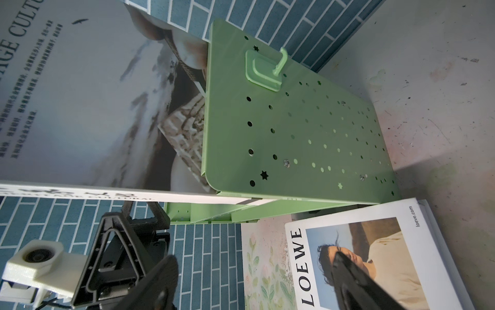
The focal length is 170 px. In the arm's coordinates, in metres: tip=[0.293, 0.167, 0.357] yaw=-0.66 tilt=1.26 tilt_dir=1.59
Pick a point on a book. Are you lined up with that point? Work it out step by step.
Book: pixel (389, 237)
Spot straight below the gripper: (467, 243)
Offset right in the image ≈ -0.058 m
Offset up in the image ≈ 0.008 m
Image right, in the arm's axes = (cos(yaw), sin(yaw)) = (cos(-0.66), sin(-0.66)) = (0.790, -0.613)
Image up, in the arm's axes = (-sin(yaw), cos(yaw)) = (0.613, 0.790)
Move = offset right × image right + offset up × image up = -0.058 × (0.790, -0.613) + 0.008 × (0.613, 0.790) = (-0.041, 0.042) m
Goal = tip + move = (0.293, 0.167) + (-0.041, 0.042) = (0.252, 0.209) m
Distance to move = √((-0.041)² + 0.042²) = 0.059 m
Lined up (within 0.02 m)? 0.059 ≥ 0.02, so no
